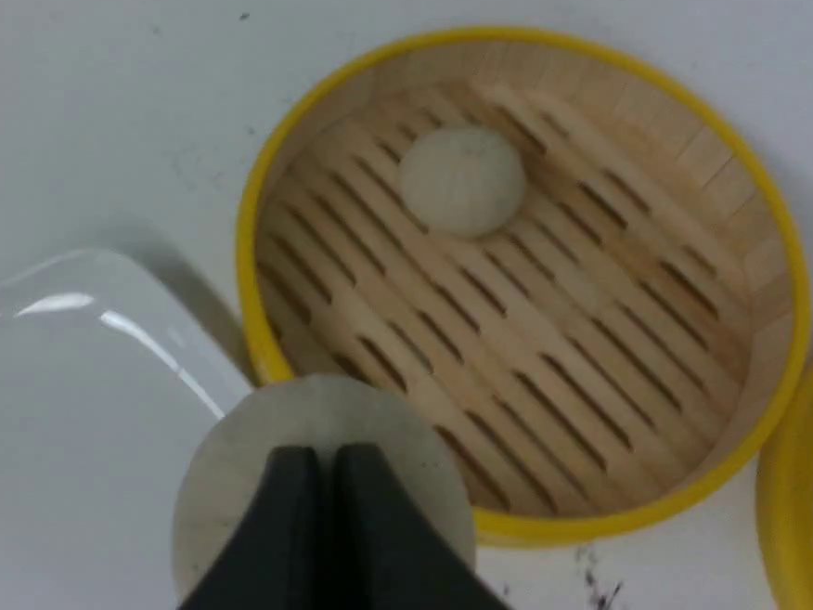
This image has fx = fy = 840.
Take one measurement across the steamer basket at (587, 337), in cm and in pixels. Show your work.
True size ≈ 21.8 cm
Edge pixels: (293, 108), (765, 440)
Apparent size = √((765 − 293)² + (440 − 108)²) = 577 px
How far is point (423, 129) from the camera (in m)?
0.395
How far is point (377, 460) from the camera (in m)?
0.109
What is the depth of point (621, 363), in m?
0.350
